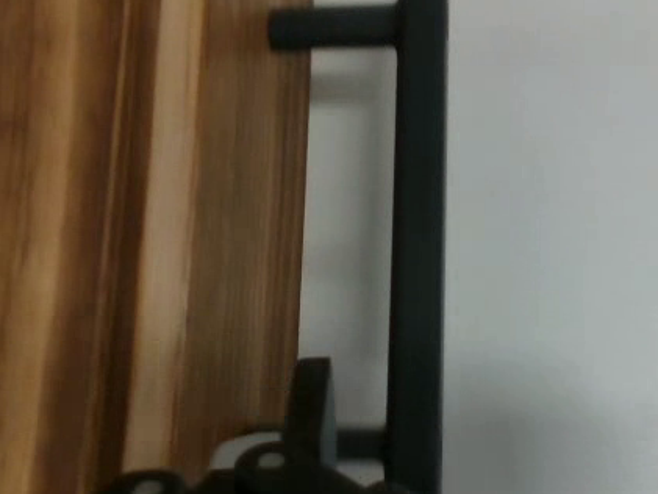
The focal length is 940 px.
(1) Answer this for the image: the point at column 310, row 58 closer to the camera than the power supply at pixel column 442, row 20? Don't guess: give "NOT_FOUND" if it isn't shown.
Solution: NOT_FOUND
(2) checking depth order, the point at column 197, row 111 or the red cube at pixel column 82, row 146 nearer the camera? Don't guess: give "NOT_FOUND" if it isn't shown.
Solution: NOT_FOUND
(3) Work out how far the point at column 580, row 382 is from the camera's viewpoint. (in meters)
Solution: About 0.308 metres.
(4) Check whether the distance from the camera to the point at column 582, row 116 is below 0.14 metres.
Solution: Nope.
